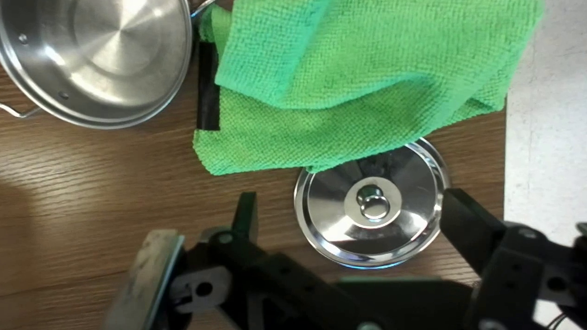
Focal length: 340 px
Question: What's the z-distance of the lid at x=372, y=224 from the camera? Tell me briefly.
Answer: About 0.227 meters.

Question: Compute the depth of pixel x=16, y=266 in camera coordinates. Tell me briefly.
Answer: Roughly 0.255 meters from the viewpoint.

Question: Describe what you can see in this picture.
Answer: A shiny metal pot, a bright green cloth and a round metal lid sit on a brown wood-grain surface. The cloth overlaps the edge of the lid, and the pot is partly cut off at the top left. Dark gripper parts reach in from the bottom, and a pale surface shows on the right.

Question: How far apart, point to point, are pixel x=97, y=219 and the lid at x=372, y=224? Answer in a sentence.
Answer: That's roughly 0.190 meters.

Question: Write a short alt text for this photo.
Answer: A robot gripper above a brown surface with a metal pot, a green cloth and a metal lid.

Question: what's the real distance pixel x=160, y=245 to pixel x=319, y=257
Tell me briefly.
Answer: ~0.150 meters

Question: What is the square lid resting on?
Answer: The lid is round, and it's on a brown wood-grain surface.

